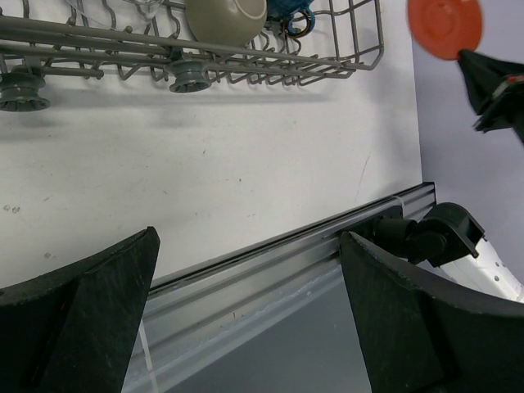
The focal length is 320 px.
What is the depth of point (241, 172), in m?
0.359
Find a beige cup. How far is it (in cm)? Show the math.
Pixel: (224, 22)
Endpoints: (188, 23), (264, 23)
Span in pixels = 264 - 188 = 76 px
Physical span ≈ 7.0 cm
Distance from the camera = focal length * physical span / span in pixels = 320 * 7.0 / 76 = 29.5 cm
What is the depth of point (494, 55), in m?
0.608
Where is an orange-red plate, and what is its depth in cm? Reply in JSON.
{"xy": [446, 26], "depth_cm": 40.4}
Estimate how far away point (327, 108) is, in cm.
46.6
